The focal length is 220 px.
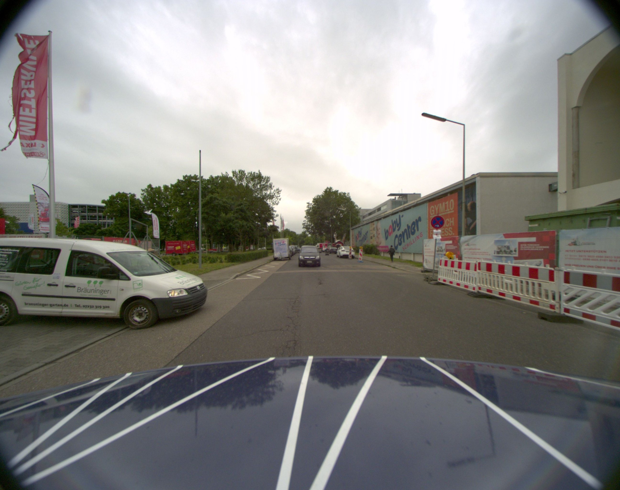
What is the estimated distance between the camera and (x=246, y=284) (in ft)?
33.6

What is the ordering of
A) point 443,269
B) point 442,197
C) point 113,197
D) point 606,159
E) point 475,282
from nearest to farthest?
point 475,282, point 443,269, point 606,159, point 442,197, point 113,197

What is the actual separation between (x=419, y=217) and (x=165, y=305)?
28.5m

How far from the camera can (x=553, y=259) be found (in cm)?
631

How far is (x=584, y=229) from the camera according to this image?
699 centimetres

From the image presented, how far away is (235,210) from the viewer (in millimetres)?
41903

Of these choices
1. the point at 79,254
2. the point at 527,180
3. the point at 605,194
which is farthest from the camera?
the point at 527,180

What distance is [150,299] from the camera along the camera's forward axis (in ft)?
14.6

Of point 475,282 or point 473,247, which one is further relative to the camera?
point 473,247

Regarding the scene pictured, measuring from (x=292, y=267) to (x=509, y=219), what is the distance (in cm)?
1768

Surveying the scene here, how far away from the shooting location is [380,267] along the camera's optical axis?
17547mm

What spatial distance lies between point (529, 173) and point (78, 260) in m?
26.5

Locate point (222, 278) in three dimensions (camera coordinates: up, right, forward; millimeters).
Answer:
(-1689, -4880, 11923)

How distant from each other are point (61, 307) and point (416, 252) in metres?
30.0

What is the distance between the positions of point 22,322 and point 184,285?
2.83 m

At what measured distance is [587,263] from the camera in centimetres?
555

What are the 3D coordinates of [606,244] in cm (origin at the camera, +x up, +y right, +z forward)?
(7, 703, 519)

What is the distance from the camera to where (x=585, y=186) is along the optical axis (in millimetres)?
11627

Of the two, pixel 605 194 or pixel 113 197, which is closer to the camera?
pixel 605 194

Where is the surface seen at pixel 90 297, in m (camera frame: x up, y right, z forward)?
(-0.99, -4.39, 4.34)

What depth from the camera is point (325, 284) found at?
30.4 ft

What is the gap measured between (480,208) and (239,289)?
1913 cm
